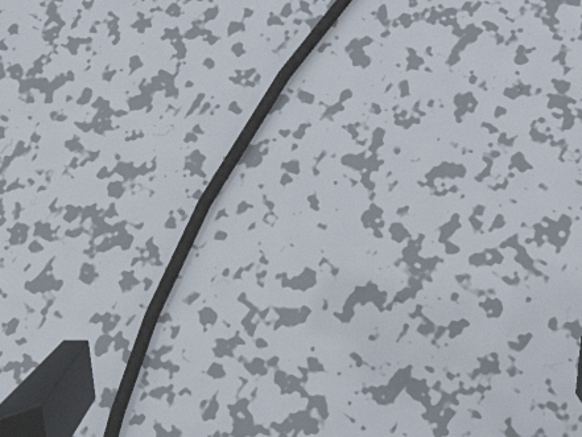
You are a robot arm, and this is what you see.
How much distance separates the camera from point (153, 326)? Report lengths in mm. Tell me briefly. The camera is 190 mm from point (153, 326).
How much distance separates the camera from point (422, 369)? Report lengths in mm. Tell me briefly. The camera is 178 mm from point (422, 369).
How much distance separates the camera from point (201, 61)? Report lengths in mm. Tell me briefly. The camera is 215 mm from point (201, 61).
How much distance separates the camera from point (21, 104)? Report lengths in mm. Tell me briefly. The camera is 221 mm from point (21, 104).
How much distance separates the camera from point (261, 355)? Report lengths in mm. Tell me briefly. The camera is 185 mm from point (261, 355).
